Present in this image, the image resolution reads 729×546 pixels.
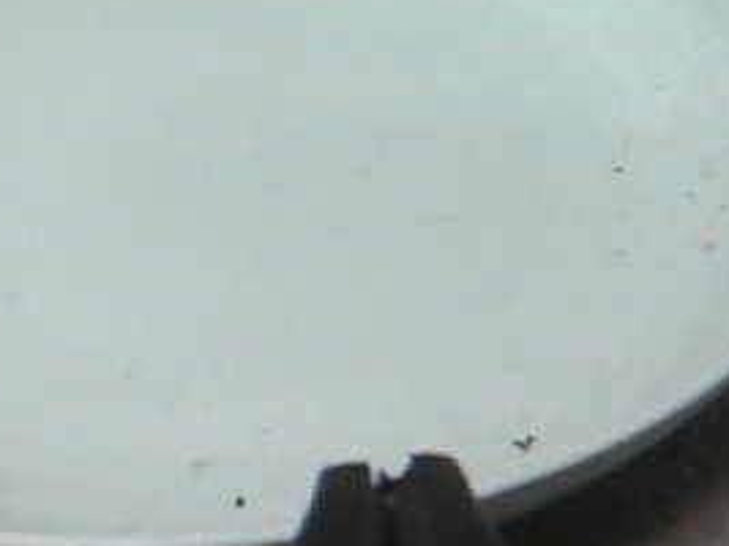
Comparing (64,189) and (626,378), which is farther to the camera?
(64,189)

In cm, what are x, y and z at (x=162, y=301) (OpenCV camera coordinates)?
(-3.0, 0.4, 19.9)

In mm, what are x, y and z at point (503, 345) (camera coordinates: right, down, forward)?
(20, 10, 193)

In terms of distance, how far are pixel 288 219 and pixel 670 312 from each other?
0.202 feet

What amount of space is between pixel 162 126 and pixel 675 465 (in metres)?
0.105

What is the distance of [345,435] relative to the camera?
0.181 metres

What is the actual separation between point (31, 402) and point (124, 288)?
25mm

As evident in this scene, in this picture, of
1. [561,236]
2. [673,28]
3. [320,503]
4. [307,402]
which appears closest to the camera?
[320,503]

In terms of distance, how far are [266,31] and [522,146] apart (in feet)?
0.191

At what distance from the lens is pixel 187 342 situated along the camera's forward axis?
19.3cm

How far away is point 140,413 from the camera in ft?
0.599

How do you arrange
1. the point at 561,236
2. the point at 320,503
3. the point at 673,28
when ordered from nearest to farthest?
the point at 320,503, the point at 561,236, the point at 673,28

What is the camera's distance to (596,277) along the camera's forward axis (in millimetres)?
204

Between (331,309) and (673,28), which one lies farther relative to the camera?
(673,28)

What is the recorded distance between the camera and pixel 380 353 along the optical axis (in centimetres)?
19.2

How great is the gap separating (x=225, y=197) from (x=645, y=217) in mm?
68

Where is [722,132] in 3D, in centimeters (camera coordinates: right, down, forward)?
(6.1, -2.4, 22.7)

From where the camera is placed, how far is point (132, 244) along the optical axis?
0.208 metres

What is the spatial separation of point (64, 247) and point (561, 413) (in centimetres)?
8.0

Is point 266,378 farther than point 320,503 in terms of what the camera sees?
Yes

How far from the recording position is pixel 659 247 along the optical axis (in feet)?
0.686

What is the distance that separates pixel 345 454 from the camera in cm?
17.8

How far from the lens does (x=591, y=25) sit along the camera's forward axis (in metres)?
0.255
